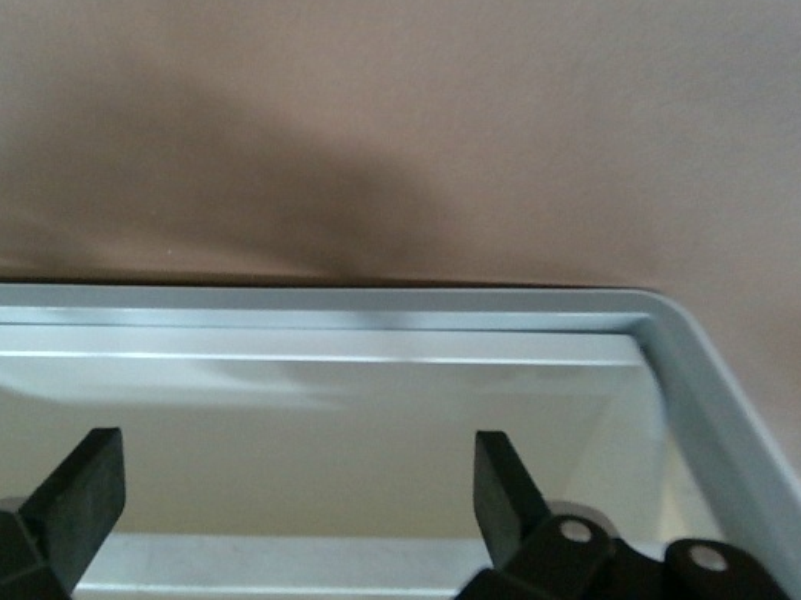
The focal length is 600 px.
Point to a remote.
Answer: No remote in this image.
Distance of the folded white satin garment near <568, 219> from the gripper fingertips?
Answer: No folded white satin garment in view.
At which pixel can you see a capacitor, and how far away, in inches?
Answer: No capacitor visible.
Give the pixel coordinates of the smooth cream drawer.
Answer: <255, 433>
